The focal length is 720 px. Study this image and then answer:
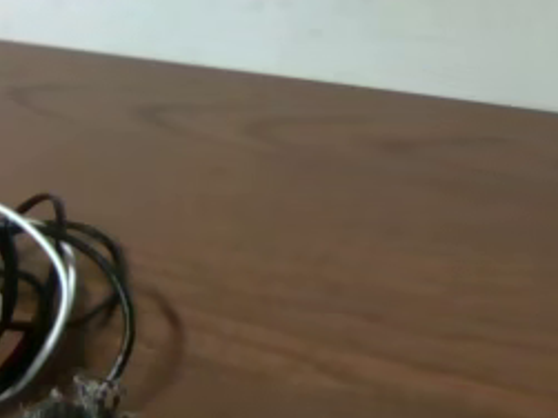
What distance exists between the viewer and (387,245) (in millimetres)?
421

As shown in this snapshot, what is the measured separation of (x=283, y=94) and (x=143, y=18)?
0.15 m

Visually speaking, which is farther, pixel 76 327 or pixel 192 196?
pixel 192 196

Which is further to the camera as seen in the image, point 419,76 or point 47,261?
point 419,76

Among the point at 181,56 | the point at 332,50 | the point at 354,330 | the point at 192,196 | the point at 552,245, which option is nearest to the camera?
the point at 354,330

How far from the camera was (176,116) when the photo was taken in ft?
1.91

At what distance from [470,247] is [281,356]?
0.14 metres

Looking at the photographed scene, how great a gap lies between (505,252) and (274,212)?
0.474ft

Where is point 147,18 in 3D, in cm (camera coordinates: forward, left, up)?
(66.1, 10.9, 16.4)

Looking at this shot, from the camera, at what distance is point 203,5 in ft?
2.08

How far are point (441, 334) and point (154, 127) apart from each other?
0.972 ft

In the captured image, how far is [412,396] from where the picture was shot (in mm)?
319

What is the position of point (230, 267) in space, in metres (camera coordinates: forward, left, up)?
(0.411, 0.025, -0.032)

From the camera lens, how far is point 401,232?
0.43 m

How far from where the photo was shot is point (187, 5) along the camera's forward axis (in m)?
0.64

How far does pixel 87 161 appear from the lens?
522 mm

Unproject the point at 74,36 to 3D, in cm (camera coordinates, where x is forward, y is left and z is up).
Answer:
(69.7, 17.7, 15.4)

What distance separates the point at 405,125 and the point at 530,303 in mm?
223

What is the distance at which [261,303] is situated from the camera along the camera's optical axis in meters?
0.38

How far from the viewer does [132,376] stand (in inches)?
13.62

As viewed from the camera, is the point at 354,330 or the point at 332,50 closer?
the point at 354,330

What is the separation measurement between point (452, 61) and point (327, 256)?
24.8 cm

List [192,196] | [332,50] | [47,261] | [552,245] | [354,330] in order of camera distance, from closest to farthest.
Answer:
[354,330], [47,261], [552,245], [192,196], [332,50]
